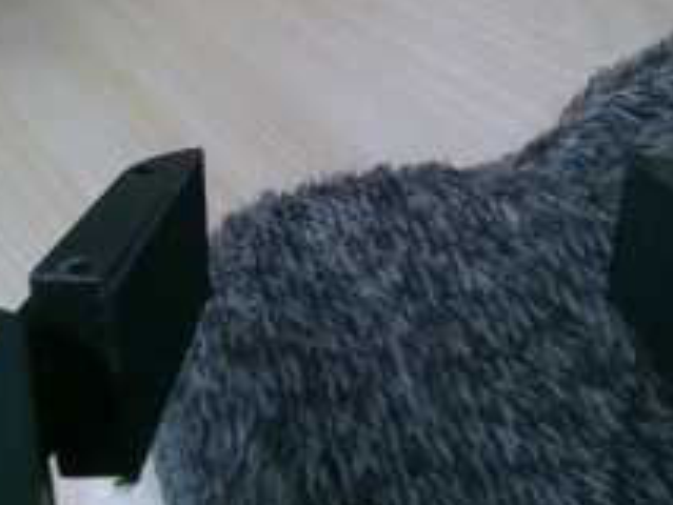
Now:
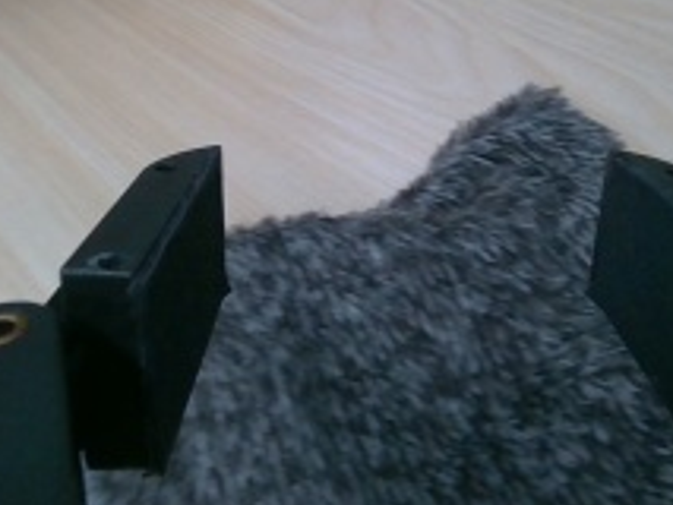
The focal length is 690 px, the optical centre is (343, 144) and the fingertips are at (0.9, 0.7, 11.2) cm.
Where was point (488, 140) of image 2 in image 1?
[634, 91]
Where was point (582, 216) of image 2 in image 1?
out of view
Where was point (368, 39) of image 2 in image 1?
out of view
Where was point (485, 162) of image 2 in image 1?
[629, 117]
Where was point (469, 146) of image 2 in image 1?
[611, 97]
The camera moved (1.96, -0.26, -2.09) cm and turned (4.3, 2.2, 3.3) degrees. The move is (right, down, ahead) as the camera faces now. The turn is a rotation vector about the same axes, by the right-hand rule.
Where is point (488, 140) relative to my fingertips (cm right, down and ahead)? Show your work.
In image 1: (634, 91)
Lens distortion: small
Without the rotation = (634, 91) rotated by (-4.3, -2.2, -3.3) degrees = (600, 128)
Parallax in x = 600 - 488 = 112 px
Pixels from centre = 600 - 343 = 257 px
Depth = (focal length * move right - pixels from centre * move ahead) / parallax = (690 * 1.96 - 257 * (-2.09)) / 112 = (1352.4 - (-537.13)) / 112 = 1889.53 / 112 = 16.9 cm
Right of the camera = (x - centre x) * depth / focal length = (488 - 343) * 16.9 / 690 = 3.6 cm
Down from the camera = (y - centre y) * depth / focal length = (140 - 144) * 16.9 / 690 = -0.1 cm
From the fingertips = (right, down, depth) - fingertips = (3.6, -0.1, 16.9) - (0.9, 0.7, 11.2) = (2.7, -0.8, 5.7) cm
If I closed now, would that point be between the fingertips? no
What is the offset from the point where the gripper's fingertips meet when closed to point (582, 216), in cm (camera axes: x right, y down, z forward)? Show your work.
In image 1: out of view, so can't triangulate
Estimated depth ~ 15.2 cm
Right of the camera = (x - centre x) * depth / focal length = (582 - 343) * 15.2 / 690 = 5.3 cm
Down from the camera = (y - centre y) * depth / focal length = (216 - 144) * 15.2 / 690 = 1.6 cm
From the fingertips = (right, down, depth) - fingertips = (5.3, 1.6, 15.2) - (0.9, 0.7, 11.2) = (4.4, 0.9, 4.0) cm
If I closed now, would that point be between the fingertips? no
